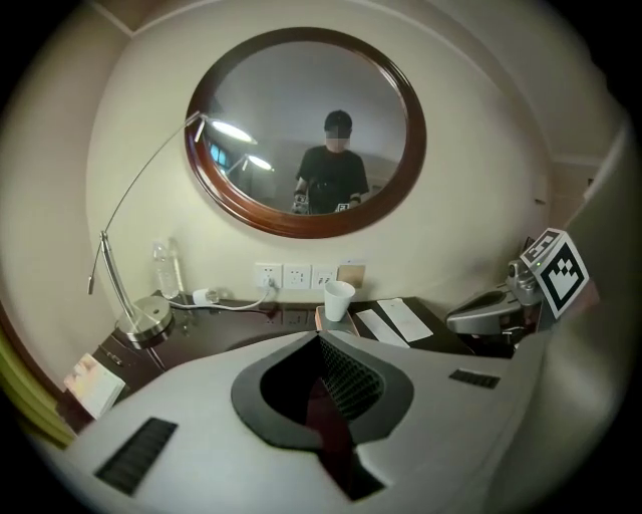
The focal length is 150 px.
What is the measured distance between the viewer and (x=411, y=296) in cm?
62.1

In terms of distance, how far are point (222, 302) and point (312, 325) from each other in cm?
31.8

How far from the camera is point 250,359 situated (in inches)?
2.79

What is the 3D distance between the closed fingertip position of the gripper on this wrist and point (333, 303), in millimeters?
279

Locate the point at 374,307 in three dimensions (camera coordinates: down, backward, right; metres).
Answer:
(0.204, -0.534, 0.215)

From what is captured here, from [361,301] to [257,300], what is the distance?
1.309 feet

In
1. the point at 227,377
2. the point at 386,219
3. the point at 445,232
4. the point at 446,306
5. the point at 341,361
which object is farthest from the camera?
the point at 446,306

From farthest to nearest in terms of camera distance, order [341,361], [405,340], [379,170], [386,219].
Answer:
[386,219] > [379,170] > [405,340] > [341,361]

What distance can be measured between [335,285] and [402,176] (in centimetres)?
42.5

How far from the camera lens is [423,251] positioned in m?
0.557

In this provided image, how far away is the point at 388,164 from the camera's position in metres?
0.427

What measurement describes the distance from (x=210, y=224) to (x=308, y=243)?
12.72 inches

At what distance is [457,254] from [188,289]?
1.210 m

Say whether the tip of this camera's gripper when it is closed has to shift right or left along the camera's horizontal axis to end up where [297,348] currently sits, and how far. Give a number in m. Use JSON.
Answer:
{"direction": "left", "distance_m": 0.021}

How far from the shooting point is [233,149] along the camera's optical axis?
355mm

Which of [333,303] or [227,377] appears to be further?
[333,303]

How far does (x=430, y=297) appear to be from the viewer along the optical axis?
0.651m

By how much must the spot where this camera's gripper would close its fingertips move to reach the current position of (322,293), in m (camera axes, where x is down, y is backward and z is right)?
(0.093, -0.435, 0.009)

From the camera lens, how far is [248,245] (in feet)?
1.496

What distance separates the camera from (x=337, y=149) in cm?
39.5

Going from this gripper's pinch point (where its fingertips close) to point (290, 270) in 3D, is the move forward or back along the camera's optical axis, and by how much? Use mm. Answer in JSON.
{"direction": "forward", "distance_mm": 385}

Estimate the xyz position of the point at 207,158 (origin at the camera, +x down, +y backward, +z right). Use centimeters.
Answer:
(-28.0, -33.9, -32.3)

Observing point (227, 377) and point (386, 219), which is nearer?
point (227, 377)

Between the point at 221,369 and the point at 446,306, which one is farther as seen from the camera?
the point at 446,306

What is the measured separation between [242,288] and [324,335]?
1.595 ft

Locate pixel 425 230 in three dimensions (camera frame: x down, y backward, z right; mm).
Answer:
(-94, -529, 433)

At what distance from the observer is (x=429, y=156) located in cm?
43.6
